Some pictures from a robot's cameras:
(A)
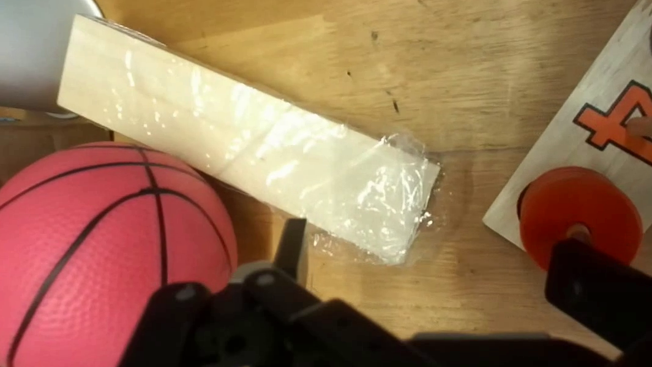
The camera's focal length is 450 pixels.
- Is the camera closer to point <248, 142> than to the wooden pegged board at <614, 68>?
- No.
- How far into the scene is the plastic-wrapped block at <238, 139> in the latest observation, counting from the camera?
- 0.230 m.
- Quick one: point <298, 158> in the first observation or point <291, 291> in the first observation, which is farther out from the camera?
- Point <298, 158> in the first observation.
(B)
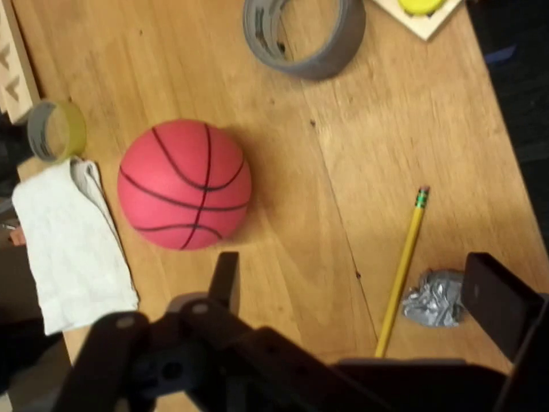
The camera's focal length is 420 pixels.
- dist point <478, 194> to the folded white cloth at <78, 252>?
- 0.479 m.
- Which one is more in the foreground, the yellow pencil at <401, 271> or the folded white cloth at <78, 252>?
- The yellow pencil.
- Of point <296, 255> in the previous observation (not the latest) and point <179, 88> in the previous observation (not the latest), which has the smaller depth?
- Point <296, 255> in the previous observation (not the latest).
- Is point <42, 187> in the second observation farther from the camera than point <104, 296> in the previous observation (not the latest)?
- Yes.
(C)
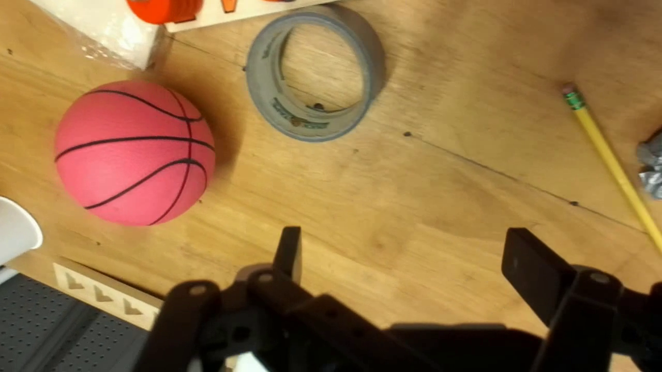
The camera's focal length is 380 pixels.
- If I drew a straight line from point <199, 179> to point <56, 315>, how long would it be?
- 1.086 m.
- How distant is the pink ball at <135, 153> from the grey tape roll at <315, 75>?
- 0.149 m.
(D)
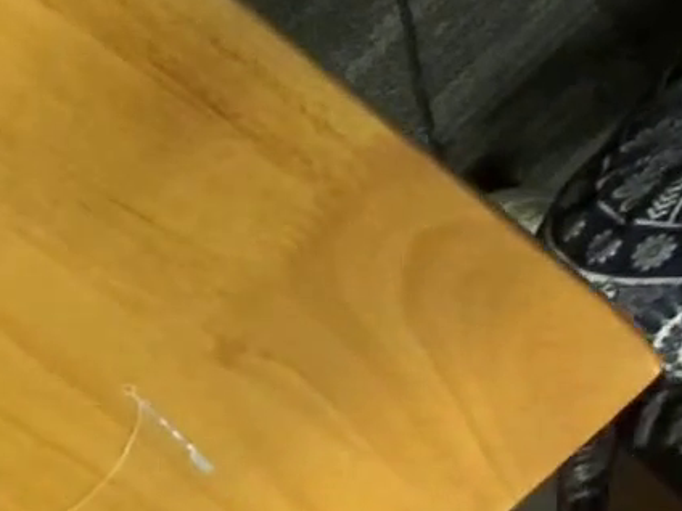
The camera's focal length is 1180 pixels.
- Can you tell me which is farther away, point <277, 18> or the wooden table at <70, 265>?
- Point <277, 18>.
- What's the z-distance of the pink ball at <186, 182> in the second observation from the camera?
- 0.327 m.
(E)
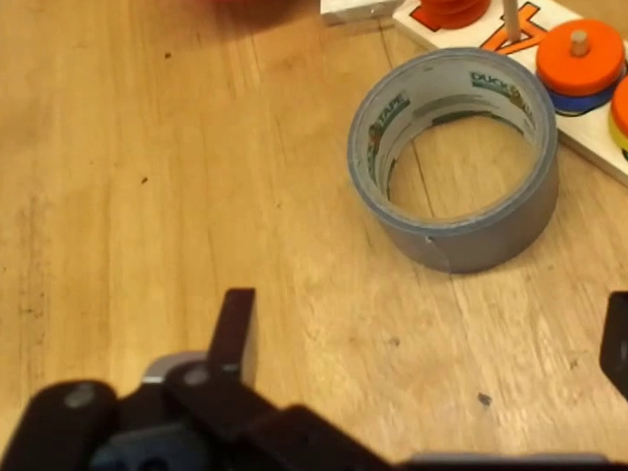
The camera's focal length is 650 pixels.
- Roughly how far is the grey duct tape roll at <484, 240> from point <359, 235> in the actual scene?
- 0.079 m.
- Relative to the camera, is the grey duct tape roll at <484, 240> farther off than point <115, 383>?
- No.
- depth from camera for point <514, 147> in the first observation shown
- 0.201 m.
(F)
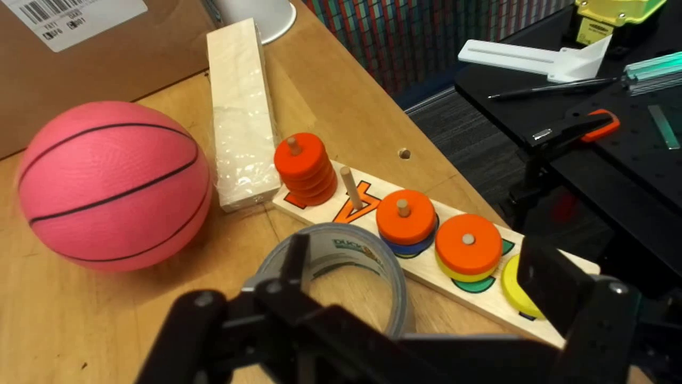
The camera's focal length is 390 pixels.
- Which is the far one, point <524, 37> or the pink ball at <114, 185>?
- Point <524, 37>.
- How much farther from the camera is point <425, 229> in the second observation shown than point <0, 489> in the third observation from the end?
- 0.069 m.
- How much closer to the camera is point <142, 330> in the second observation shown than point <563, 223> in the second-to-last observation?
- 0.193 m.
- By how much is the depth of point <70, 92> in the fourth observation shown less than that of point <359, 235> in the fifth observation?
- 0.096 m.
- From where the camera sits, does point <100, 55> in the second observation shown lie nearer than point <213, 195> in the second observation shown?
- No.
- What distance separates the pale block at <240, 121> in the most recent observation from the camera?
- 0.346 m.
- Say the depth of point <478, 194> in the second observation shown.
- 0.322 m.
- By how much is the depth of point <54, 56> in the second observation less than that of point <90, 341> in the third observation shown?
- 0.527 m.
